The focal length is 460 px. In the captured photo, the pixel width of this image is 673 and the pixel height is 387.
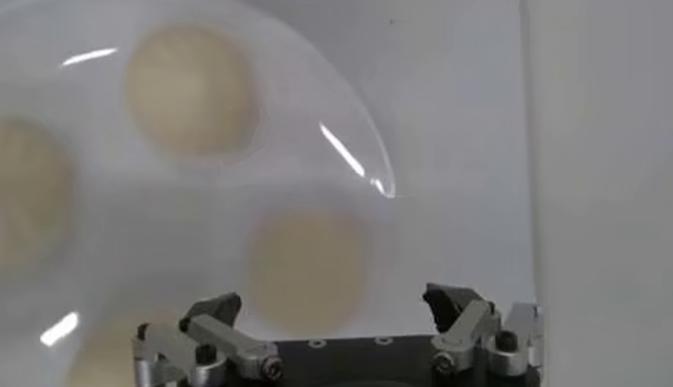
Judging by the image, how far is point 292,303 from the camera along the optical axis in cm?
31.8

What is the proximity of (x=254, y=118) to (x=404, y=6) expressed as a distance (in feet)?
0.56

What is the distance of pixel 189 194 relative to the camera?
293 millimetres

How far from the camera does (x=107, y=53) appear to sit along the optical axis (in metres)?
0.27

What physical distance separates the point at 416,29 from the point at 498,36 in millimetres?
88

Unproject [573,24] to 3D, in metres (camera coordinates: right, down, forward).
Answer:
(0.205, -0.147, 0.407)

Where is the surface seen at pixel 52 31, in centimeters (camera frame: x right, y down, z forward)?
(-16.2, -9.3, 25.1)

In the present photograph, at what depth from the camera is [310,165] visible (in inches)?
12.92

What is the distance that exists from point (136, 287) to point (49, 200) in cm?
7.2

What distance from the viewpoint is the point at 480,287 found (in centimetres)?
39.5

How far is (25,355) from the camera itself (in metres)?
0.25

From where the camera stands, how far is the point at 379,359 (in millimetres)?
152

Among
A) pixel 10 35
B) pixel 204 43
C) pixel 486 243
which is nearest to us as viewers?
pixel 10 35

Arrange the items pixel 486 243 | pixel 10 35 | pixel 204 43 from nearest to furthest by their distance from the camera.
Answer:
1. pixel 10 35
2. pixel 204 43
3. pixel 486 243

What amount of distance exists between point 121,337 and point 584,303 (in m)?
0.35

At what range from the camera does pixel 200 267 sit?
0.29 meters

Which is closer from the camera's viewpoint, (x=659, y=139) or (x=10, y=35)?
(x=10, y=35)

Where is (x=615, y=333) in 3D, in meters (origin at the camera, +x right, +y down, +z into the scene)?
(0.214, 0.107, 0.364)

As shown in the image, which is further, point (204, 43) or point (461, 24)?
point (461, 24)

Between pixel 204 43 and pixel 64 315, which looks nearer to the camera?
pixel 64 315

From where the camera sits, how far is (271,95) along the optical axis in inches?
12.39

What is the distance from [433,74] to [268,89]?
0.500 feet

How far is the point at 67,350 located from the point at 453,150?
315mm
